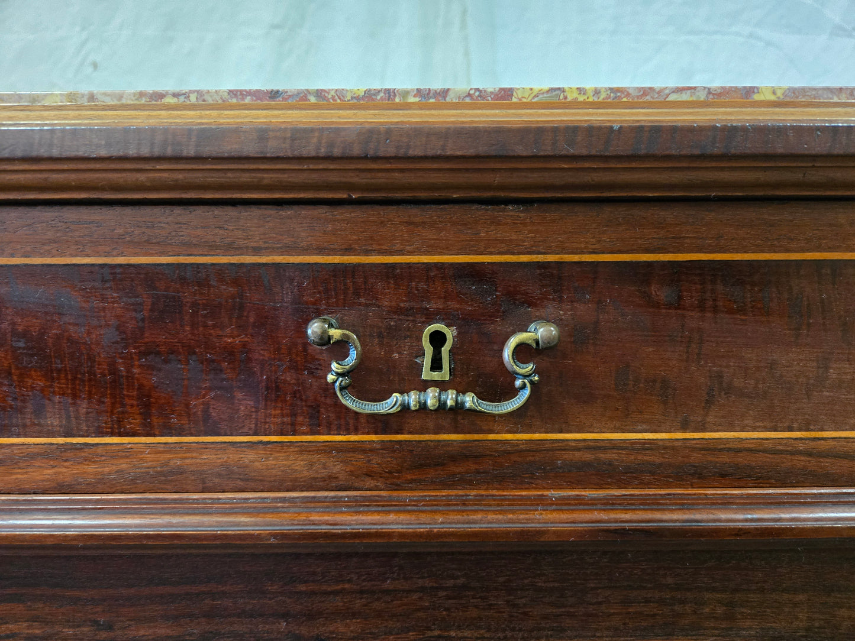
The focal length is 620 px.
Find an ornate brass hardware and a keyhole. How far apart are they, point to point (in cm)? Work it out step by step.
Ornate brass hardware: pixel (432, 395), depth ≈ 25.8 cm
Keyhole: pixel (437, 352), depth ≈ 27.2 cm
Gap in the image plane ≈ 1.7 cm
Depth gap = 27.2 − 25.8 = 1.4 cm
Distance = √(gap in the image plane² + depth gap²) = √(1.7² + 1.4²) = 2.2 cm
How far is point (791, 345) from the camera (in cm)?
26.7
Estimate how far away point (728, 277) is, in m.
0.26
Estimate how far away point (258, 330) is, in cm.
26.6
